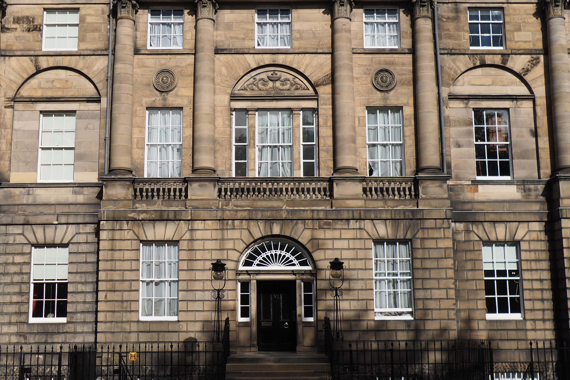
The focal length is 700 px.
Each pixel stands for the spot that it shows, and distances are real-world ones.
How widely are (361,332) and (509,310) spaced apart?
5.30 m

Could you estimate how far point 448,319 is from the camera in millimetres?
22710

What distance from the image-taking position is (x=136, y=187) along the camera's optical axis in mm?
23355

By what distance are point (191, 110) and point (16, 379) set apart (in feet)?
34.4

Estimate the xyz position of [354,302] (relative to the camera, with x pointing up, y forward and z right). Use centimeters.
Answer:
(-360, 2270, 222)

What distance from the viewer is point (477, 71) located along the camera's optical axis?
25052 mm

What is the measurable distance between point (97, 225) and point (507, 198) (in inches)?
551

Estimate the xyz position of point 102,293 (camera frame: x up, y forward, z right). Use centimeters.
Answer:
(-334, 2249, -587)

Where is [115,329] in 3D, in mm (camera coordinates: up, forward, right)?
(-4434, 22260, -5394)

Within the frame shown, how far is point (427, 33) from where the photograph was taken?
24.5 metres

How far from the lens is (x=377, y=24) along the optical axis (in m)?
25.1

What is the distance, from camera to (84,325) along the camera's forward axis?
22899mm

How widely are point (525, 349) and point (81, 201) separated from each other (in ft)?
51.1

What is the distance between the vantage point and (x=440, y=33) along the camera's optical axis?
25.2 meters

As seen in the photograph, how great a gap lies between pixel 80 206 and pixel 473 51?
1476cm

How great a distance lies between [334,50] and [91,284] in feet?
37.5

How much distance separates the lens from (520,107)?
982 inches

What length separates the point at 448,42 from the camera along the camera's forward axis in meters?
25.1
